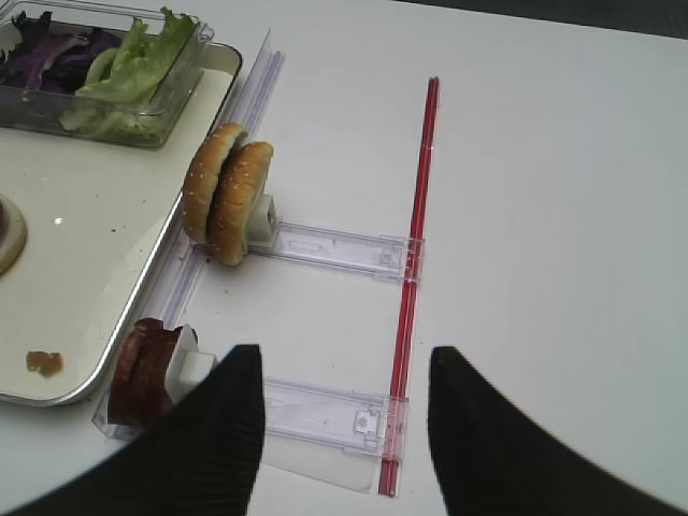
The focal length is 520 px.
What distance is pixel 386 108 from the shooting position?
512 millimetres

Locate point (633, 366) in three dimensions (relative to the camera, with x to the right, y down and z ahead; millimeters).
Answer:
(199, 86, 366)

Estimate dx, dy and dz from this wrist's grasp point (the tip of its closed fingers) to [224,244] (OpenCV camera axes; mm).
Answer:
(-83, -31, 236)

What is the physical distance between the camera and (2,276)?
1.244 ft

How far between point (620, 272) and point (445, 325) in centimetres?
15.1

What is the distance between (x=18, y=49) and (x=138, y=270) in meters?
0.259

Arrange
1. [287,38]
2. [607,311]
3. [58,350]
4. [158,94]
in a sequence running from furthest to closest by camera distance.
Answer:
[287,38] > [158,94] > [607,311] > [58,350]

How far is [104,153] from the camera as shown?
45.6 cm

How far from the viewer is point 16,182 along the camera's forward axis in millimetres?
432

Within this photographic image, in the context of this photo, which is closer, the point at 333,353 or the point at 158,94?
the point at 333,353

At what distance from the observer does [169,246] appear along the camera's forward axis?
0.400 meters

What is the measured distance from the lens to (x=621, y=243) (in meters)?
0.429

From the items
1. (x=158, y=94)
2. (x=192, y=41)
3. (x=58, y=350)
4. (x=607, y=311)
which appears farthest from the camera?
(x=192, y=41)

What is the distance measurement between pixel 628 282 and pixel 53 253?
0.436 meters

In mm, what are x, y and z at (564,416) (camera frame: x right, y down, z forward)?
(141, 114, 343)

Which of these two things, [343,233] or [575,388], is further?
[343,233]

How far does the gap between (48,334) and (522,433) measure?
1.169 ft

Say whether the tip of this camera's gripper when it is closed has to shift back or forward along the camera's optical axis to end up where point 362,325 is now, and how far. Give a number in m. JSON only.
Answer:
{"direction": "forward", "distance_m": 0.254}

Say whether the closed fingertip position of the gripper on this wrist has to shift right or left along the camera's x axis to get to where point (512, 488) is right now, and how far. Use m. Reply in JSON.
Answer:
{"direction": "right", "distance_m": 0.021}

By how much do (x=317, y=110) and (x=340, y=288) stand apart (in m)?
0.200

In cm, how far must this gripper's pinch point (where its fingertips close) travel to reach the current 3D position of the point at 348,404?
22.9

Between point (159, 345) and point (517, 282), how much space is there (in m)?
0.259

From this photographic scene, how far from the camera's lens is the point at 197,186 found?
33.3 cm

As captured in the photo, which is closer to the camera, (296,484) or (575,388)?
(296,484)

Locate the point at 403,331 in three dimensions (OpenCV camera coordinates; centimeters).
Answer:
(4.0, 6.4, 37.2)

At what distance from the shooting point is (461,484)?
0.067 meters

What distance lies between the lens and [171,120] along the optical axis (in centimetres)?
46.8
